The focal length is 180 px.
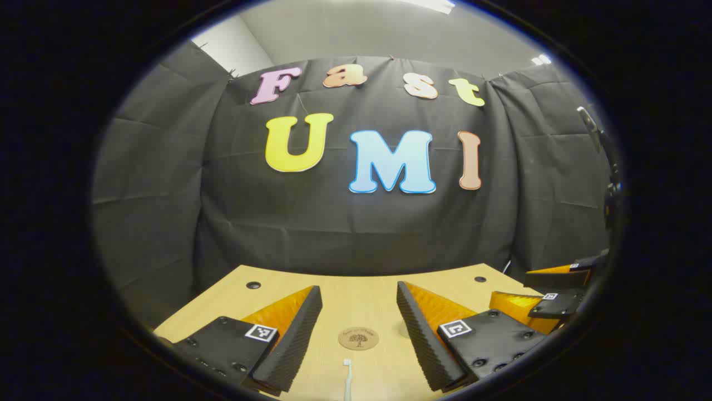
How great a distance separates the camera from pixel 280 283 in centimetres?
59.2

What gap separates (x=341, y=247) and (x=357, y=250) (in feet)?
0.26

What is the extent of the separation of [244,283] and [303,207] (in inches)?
18.95

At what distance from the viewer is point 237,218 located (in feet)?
2.65

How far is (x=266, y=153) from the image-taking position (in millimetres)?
804

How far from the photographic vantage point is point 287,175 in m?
0.82

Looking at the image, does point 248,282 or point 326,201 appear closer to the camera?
point 248,282

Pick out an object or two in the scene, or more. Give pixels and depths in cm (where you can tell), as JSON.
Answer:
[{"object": "wooden desktop", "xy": [356, 301], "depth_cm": 51.7}, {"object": "round brown coaster", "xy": [358, 338], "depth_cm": 33.3}, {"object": "white toothbrush", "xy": [348, 379]}]

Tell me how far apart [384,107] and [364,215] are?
649mm

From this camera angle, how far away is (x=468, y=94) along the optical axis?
0.72 m

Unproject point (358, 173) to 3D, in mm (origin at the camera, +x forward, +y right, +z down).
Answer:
(818, 15, -171)

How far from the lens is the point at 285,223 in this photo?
0.82 meters

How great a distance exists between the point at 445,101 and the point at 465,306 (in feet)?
3.67

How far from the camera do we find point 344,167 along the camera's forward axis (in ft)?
2.71

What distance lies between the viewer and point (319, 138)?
0.81 m

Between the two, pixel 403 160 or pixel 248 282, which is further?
pixel 403 160

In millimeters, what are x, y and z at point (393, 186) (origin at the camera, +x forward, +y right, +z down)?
(818, 180, -104)
